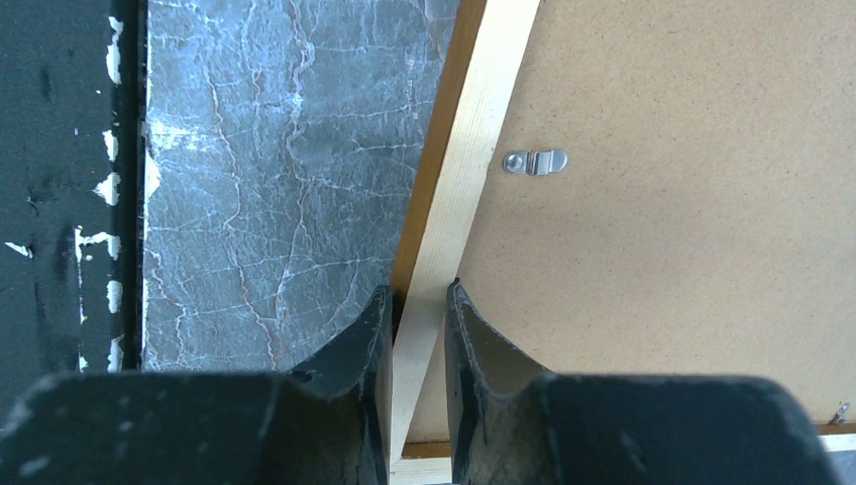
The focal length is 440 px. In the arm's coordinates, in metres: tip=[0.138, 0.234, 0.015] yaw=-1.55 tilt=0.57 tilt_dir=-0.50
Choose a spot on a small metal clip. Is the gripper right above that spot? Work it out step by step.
Small metal clip: pixel (530, 162)
Where the gripper would land: (421, 293)
Error right in the picture ~ 0.038 m
Error up in the picture ~ 0.042 m
Picture right, in the arm's axes = (cos(yaw), sin(yaw)) = (cos(-1.55), sin(-1.55)) = (0.021, -1.000)
Picture up, in the arm's axes = (-sin(yaw), cos(yaw)) = (1.000, 0.021)
Move = error right * picture right + error up * picture up = 0.038 * (0.021, -1.000) + 0.042 * (1.000, 0.021) = (0.043, -0.037) m
Goal = tip + move = (0.138, 0.234) + (0.043, -0.037) = (0.181, 0.197) m
Distance to move = sqrt(0.043**2 + (-0.037)**2) = 0.057 m
Lined up (within 0.02 m)? 0.057 >= 0.02, so no
